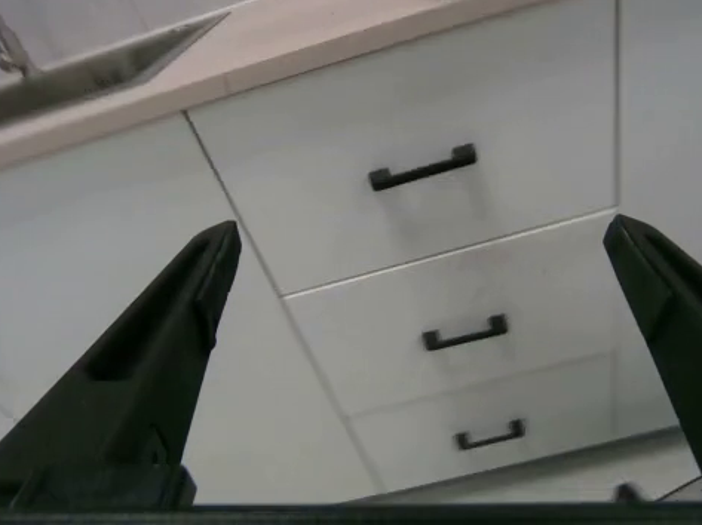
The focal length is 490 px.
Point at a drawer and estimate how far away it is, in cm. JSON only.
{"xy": [500, 85], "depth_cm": 43.2}
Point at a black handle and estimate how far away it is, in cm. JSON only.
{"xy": [385, 181], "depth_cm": 45.4}
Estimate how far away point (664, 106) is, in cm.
45.9
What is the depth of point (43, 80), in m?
0.801
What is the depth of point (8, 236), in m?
0.472
